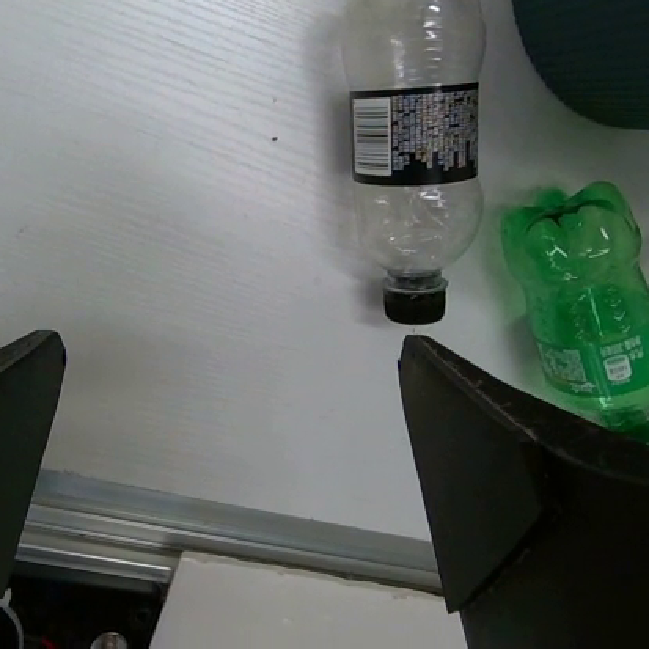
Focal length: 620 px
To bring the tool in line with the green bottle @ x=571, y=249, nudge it right.
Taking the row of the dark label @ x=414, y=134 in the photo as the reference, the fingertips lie below it.
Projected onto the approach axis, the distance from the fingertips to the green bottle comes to 0.113 metres.
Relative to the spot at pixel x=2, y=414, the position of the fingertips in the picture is higher.
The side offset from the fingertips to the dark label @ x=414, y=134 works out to 0.072 metres right.
